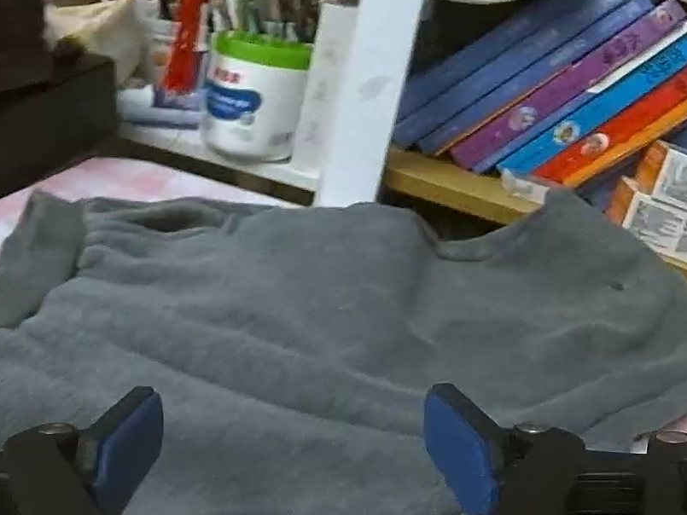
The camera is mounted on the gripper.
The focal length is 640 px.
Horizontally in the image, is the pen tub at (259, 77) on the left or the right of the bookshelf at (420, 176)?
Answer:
left
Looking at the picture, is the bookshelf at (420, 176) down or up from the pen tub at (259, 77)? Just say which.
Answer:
down
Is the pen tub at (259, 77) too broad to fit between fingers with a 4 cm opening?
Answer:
yes
